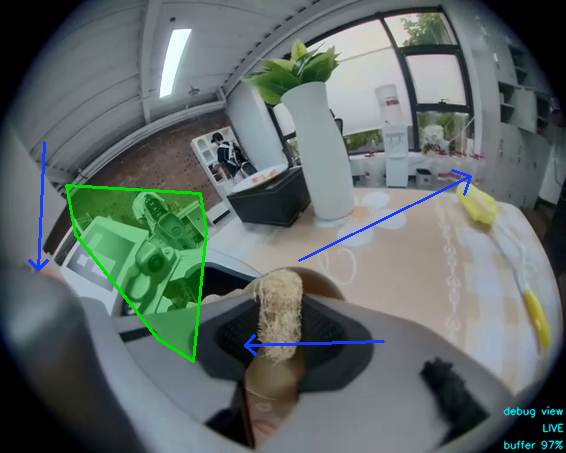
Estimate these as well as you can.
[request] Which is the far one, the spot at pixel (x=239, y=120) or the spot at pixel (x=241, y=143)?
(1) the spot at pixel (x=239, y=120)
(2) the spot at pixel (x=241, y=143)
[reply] (2) the spot at pixel (x=241, y=143)
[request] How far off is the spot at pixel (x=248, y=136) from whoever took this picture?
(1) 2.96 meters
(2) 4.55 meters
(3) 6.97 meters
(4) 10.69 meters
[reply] (1) 2.96 meters
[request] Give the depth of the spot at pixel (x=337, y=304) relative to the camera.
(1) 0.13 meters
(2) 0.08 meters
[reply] (2) 0.08 meters
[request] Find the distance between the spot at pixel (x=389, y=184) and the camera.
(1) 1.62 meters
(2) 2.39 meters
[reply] (1) 1.62 meters
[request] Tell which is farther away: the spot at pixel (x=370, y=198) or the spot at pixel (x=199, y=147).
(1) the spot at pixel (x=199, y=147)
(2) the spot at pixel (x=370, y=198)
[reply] (1) the spot at pixel (x=199, y=147)
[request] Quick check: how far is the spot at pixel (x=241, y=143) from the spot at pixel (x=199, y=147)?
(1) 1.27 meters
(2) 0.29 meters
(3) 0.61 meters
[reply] (1) 1.27 meters
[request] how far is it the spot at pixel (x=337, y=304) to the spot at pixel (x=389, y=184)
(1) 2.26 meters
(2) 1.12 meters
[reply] (1) 2.26 meters
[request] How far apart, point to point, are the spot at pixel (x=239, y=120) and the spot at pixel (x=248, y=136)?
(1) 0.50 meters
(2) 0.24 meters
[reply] (1) 0.50 meters
